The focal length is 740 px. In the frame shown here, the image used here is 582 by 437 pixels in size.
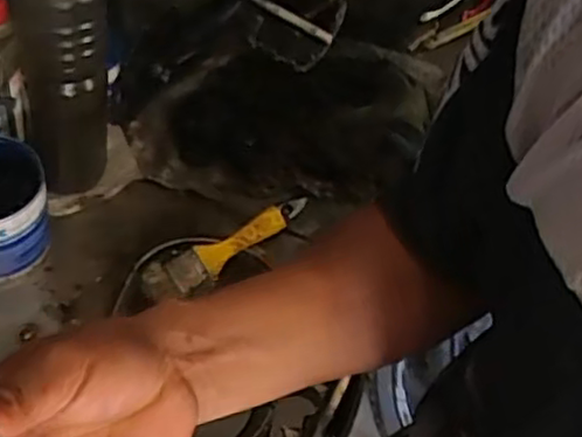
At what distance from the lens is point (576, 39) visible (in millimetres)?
271

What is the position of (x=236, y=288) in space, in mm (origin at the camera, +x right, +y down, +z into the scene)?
(-30, 37, 394)

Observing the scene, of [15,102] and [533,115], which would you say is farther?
[15,102]

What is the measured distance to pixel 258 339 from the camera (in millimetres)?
377

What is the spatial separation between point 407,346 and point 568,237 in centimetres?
18.9

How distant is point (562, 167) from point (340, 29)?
609 millimetres

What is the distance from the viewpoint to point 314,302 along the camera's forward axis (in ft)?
1.336

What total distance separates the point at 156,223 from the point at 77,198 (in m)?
0.081

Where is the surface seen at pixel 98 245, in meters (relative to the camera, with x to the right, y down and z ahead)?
(-0.182, 0.026, 0.684)

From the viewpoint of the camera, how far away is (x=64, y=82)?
1.975ft

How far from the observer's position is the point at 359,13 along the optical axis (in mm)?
858

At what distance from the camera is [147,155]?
763mm

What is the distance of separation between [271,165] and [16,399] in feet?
1.647

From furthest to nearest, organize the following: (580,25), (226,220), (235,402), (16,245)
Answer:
(226,220)
(16,245)
(235,402)
(580,25)

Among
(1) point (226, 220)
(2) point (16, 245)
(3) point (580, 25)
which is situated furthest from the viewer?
(1) point (226, 220)

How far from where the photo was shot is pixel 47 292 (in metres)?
0.641

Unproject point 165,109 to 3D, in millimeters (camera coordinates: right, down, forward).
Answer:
(-138, -119, 802)

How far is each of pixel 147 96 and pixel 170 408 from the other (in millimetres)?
532

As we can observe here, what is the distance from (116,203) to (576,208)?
1.685 ft

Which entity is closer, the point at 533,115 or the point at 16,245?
the point at 533,115

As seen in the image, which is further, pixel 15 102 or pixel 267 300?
pixel 15 102

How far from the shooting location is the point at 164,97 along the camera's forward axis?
81.1 cm

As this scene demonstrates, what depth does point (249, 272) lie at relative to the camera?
678 mm
